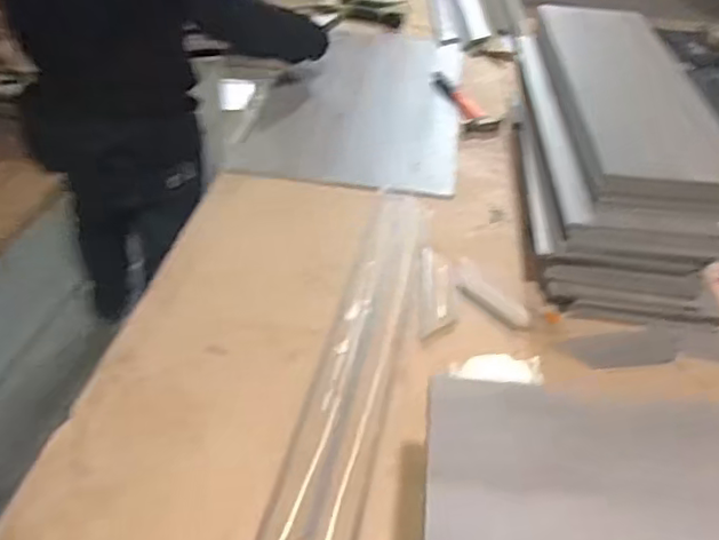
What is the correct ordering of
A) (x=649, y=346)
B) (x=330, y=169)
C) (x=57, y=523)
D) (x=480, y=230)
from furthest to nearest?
(x=330, y=169) → (x=480, y=230) → (x=649, y=346) → (x=57, y=523)

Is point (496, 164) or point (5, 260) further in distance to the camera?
point (5, 260)

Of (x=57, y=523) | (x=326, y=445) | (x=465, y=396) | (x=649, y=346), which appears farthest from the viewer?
(x=649, y=346)

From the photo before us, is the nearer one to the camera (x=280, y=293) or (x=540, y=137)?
(x=280, y=293)

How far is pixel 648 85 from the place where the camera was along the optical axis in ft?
3.397

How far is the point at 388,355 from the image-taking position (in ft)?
2.743

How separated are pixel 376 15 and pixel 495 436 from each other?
1.386m

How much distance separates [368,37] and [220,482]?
122.7 centimetres

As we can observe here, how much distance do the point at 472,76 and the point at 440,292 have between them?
72.4 cm

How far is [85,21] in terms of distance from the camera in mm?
1371

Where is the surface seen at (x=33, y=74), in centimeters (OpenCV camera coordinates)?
(-64.5, -38.7, 142.3)

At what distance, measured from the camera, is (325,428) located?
2.413ft

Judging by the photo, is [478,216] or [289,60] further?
[289,60]

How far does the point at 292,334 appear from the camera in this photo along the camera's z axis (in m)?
0.866

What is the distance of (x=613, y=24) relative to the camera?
119.9 centimetres

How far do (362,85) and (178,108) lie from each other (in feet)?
1.275

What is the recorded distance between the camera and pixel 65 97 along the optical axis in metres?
1.449

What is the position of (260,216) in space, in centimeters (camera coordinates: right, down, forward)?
(-14.3, -7.7, 101.8)

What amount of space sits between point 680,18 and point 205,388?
5.102ft

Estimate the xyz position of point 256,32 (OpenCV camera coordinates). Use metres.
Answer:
(-0.191, -0.441, 1.313)

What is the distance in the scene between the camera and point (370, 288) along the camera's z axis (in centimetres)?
93.1

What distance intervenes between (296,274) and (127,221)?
2.544 ft

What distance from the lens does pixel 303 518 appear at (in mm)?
658
